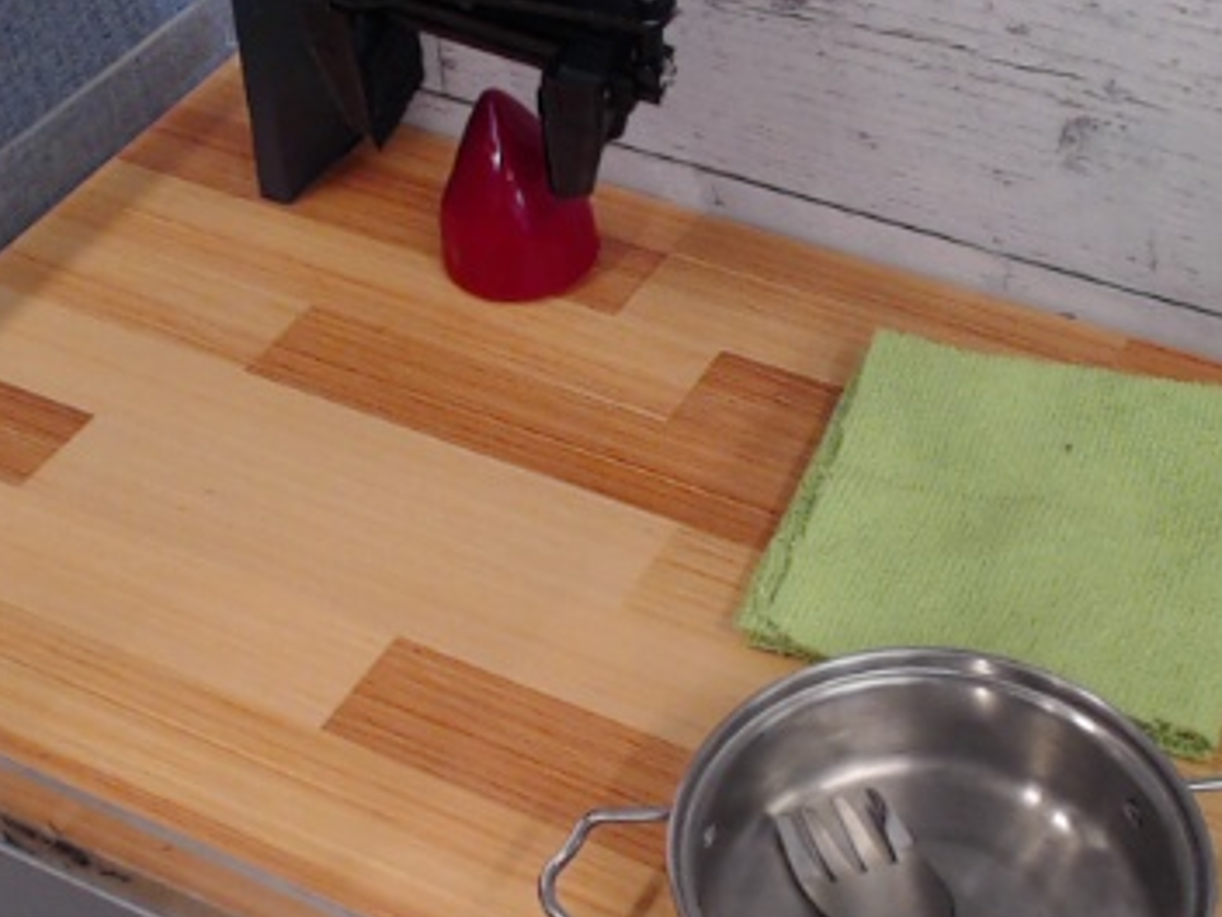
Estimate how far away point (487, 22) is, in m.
0.493
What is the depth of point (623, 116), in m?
0.525
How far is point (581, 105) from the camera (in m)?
0.488
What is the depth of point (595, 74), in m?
0.481
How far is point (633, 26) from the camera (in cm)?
47.0
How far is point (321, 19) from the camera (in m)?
0.499
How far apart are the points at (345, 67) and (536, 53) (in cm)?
5.1
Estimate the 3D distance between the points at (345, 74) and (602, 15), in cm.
7.9
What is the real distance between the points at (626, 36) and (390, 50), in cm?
7.0
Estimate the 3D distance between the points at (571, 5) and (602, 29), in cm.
1.3
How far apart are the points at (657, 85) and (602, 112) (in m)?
0.015
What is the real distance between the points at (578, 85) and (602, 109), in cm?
1.1
